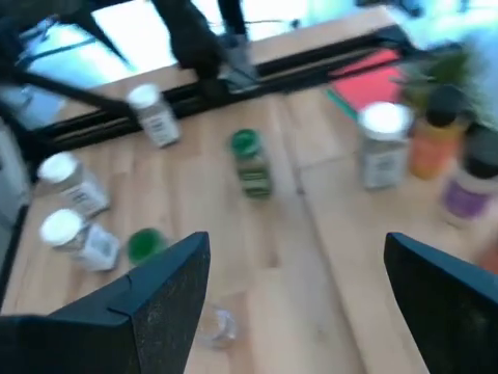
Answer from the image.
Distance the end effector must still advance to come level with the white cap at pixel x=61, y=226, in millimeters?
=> 267 millimeters
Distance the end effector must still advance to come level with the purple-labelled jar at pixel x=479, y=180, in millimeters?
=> 198 millimeters
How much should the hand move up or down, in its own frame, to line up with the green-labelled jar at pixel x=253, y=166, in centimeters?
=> down 7.2 centimeters
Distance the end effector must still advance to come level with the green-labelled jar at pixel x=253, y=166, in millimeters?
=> 327 millimeters
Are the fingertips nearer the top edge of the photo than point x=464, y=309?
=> yes
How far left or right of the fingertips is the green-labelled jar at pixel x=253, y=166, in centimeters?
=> left 2.9 centimeters
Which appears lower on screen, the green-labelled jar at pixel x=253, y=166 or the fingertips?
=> the fingertips
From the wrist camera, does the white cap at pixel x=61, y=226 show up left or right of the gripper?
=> left
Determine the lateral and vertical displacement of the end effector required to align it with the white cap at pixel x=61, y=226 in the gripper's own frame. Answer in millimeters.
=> left 261 millimeters and down 130 millimeters
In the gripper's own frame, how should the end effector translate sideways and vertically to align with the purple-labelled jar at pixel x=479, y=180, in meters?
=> right 0.186 meters and down 0.046 meters
